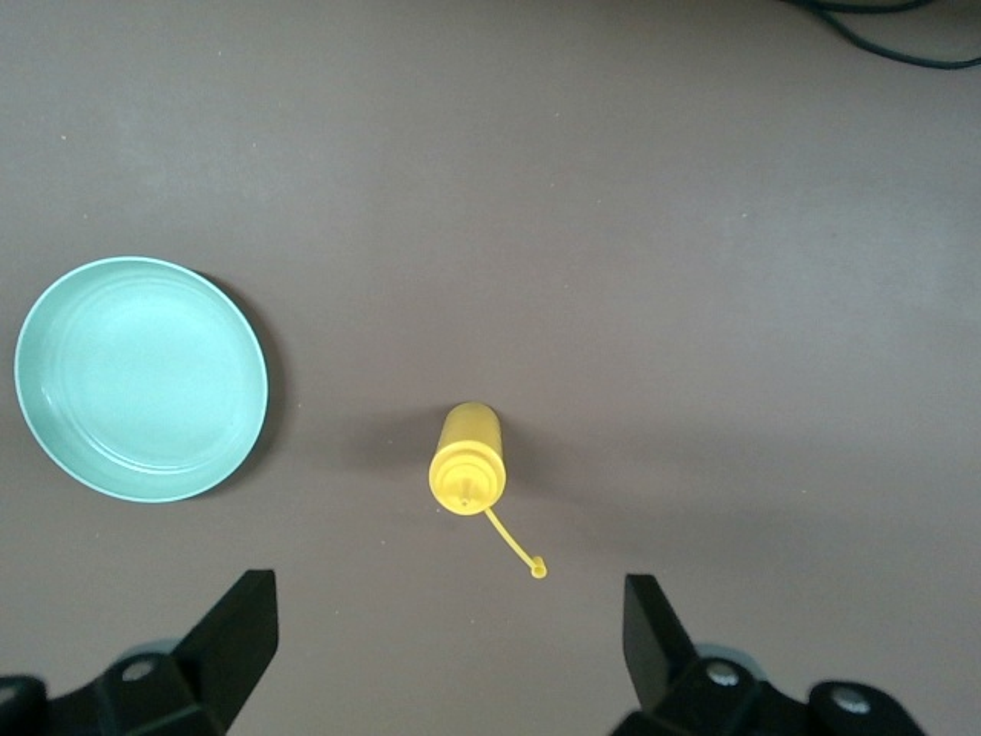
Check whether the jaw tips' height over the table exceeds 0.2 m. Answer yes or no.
yes
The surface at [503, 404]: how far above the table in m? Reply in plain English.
It's 0.000 m up.
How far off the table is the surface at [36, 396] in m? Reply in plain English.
It's 0.020 m up.
